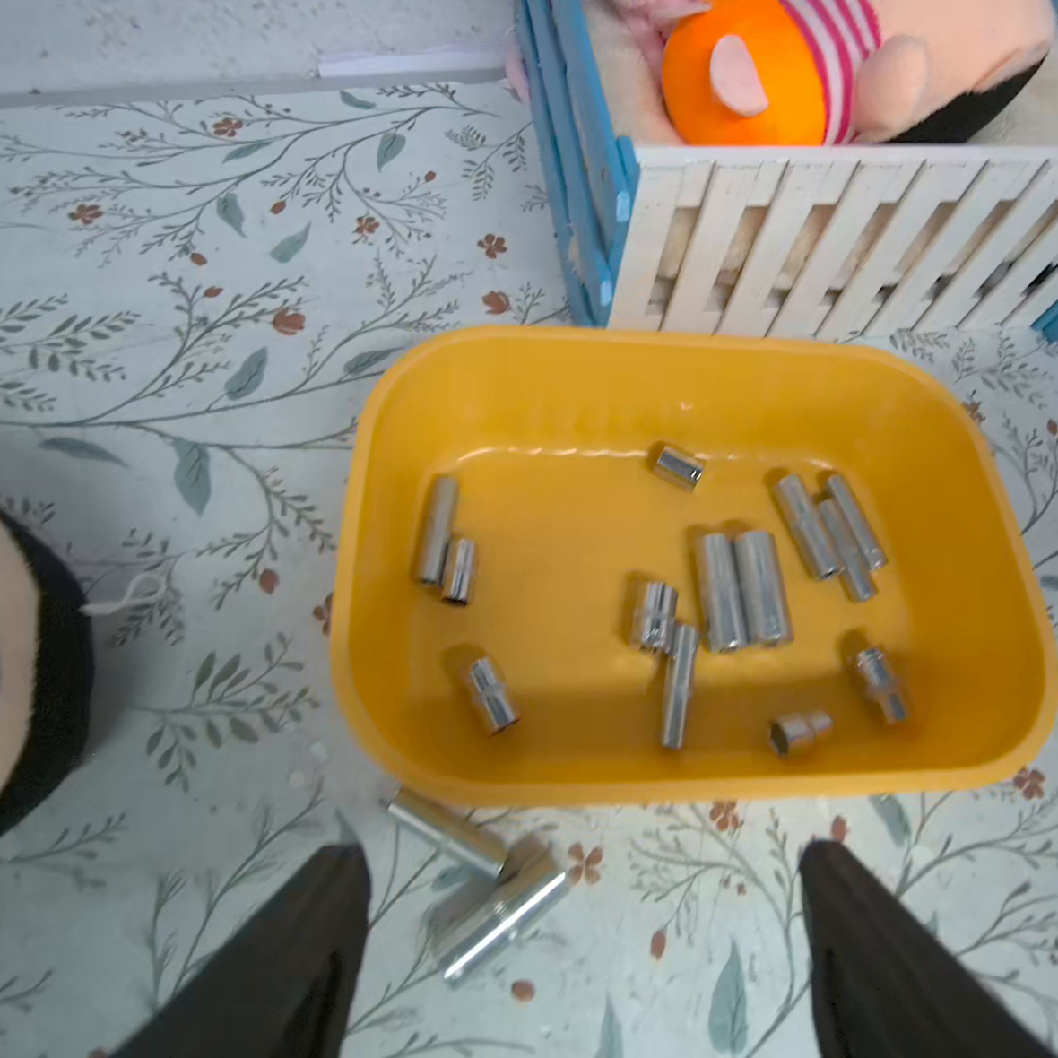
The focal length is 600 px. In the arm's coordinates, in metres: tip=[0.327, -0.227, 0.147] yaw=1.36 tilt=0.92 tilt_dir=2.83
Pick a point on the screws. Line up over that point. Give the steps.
Screws: pixel (726, 593)
Going straight down, the gripper lands at: (549, 855)
Gap right in the picture ≈ 0.071 m
Gap up in the picture ≈ 0.093 m
Picture right, in the arm's axes = (cos(yaw), sin(yaw)) = (cos(1.36), sin(1.36)) = (0.209, 0.978)
Picture up, in the arm's axes = (-sin(yaw), cos(yaw)) = (-0.978, 0.209)
Move = gap right · picture right + gap up · picture up = 0.071 · (0.209, 0.978) + 0.093 · (-0.978, 0.209) = (-0.076, 0.089) m
New position = tip + move = (0.327, -0.227) + (-0.076, 0.089) = (0.251, -0.138) m
Length of the move = √((-0.076)² + 0.089²) = 0.117 m
Lined up to begin with (within 0.02 m)? 0.117 ≥ 0.02, so no
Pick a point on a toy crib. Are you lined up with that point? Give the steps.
Toy crib: pixel (847, 243)
Going straight down, the gripper lands at: (549, 855)
Gap right in the picture ≈ 0.123 m
Gap up in the picture ≈ 0.232 m
Picture right, in the arm's axes = (cos(yaw), sin(yaw)) = (cos(1.36), sin(1.36)) = (0.209, 0.978)
Picture up, in the arm's axes = (-sin(yaw), cos(yaw)) = (-0.978, 0.209)
Move = gap right · picture right + gap up · picture up = 0.123 · (0.209, 0.978) + 0.232 · (-0.978, 0.209) = (-0.201, 0.169) m
New position = tip + move = (0.327, -0.227) + (-0.201, 0.169) = (0.126, -0.058) m
Length of the move = √((-0.201)² + 0.169²) = 0.263 m
Lined up (within 0.02 m)? 0.263 ≥ 0.02, so no
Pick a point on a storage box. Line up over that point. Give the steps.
Storage box: pixel (373, 448)
Going straight down, the gripper lands at: (549, 855)
Gap right in the picture ≈ -0.069 m
Gap up in the picture ≈ 0.121 m
Picture right, in the arm's axes = (cos(yaw), sin(yaw)) = (cos(1.36), sin(1.36)) = (0.209, 0.978)
Picture up, in the arm's axes = (-sin(yaw), cos(yaw)) = (-0.978, 0.209)
Move = gap right · picture right + gap up · picture up = -0.069 · (0.209, 0.978) + 0.121 · (-0.978, 0.209) = (-0.133, -0.042) m
New position = tip + move = (0.327, -0.227) + (-0.133, -0.042) = (0.194, -0.269) m
Length of the move = √((-0.133)² + (-0.042)²) = 0.139 m
Lined up to begin with (within 0.02 m)? 0.139 ≥ 0.02, so no
